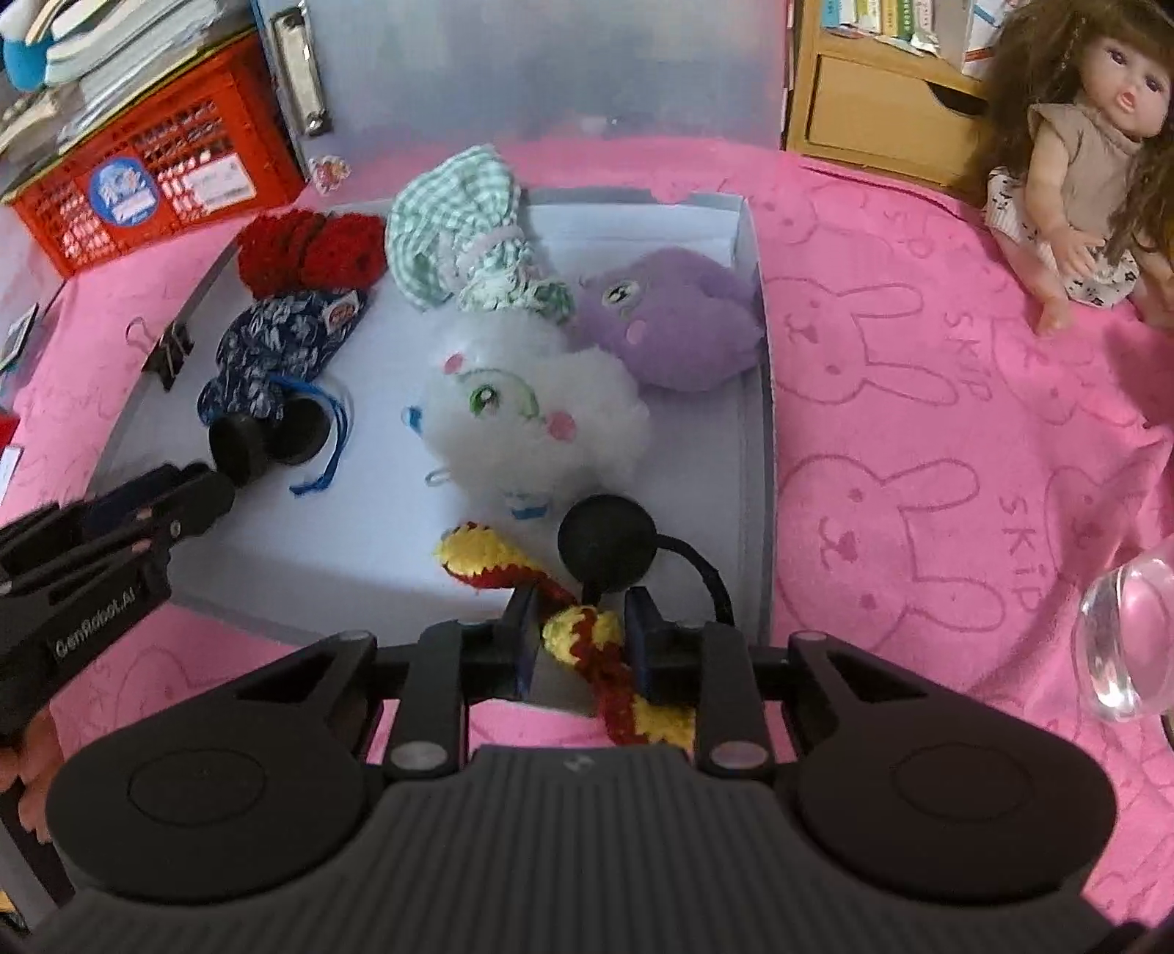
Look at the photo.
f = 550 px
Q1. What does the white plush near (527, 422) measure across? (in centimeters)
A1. around 5.5 cm

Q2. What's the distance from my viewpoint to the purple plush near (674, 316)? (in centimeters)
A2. around 19.2 cm

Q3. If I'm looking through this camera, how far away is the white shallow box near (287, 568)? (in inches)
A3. around 7.8 in

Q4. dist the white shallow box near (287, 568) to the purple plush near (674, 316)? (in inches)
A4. around 7.1 in

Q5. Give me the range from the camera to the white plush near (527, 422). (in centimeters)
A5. around 17.2 cm

